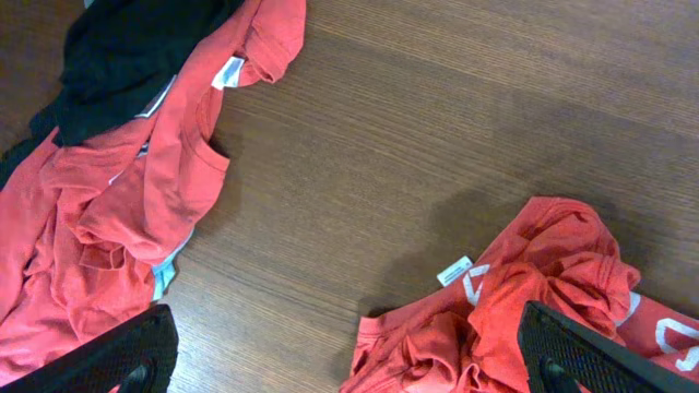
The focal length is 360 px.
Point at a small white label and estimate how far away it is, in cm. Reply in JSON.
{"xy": [454, 271], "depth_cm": 32.5}
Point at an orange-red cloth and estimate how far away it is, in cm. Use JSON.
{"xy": [438, 347], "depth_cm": 26.9}
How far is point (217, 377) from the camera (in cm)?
34.5
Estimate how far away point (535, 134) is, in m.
0.328
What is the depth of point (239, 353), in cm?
34.5
